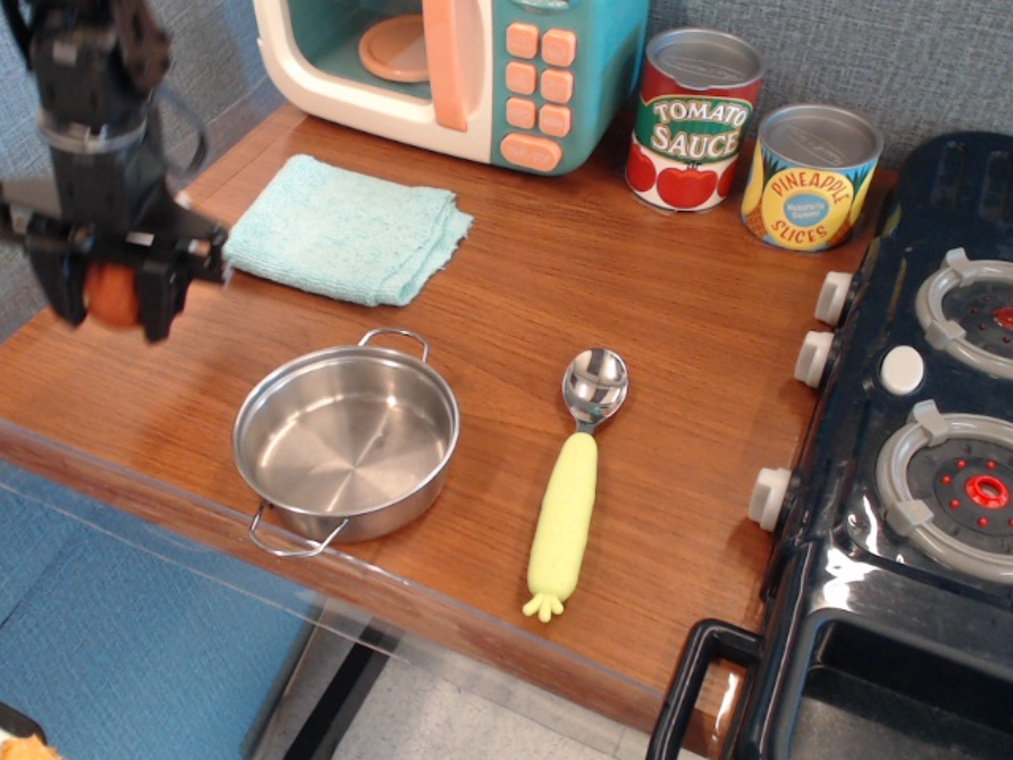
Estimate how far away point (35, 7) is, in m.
0.36
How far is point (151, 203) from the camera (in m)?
0.42
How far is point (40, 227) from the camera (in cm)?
41.8
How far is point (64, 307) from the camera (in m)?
0.44
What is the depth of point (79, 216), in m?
0.40
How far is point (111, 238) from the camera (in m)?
0.43
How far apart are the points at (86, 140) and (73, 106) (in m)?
0.01
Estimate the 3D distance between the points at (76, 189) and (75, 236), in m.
0.04
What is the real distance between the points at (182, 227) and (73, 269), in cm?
6.6
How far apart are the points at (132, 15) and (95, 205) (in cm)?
8.7
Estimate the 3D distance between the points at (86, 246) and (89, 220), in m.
0.02
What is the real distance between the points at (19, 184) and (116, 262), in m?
0.05
